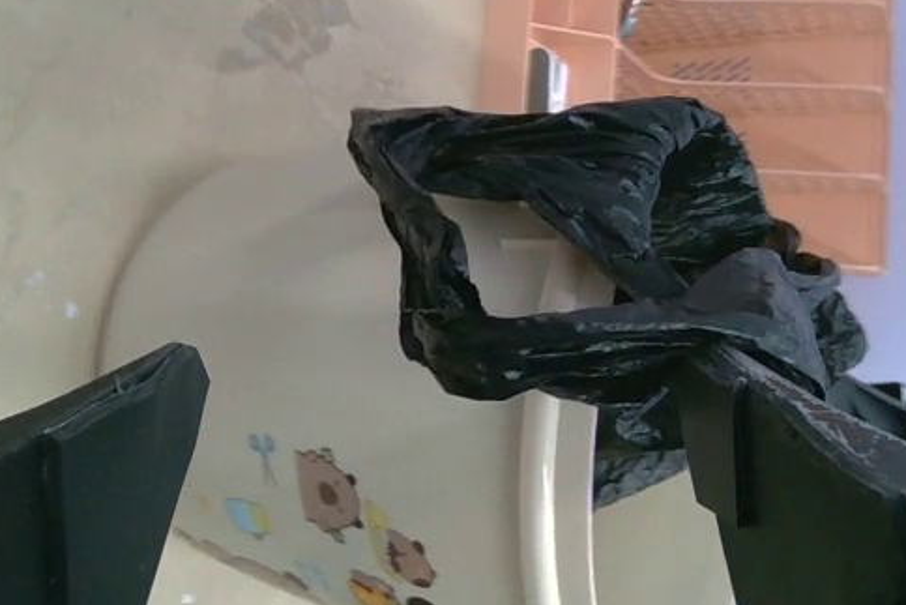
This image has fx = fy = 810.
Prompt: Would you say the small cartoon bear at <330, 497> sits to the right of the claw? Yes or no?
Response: No

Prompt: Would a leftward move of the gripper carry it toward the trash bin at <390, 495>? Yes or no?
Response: Yes

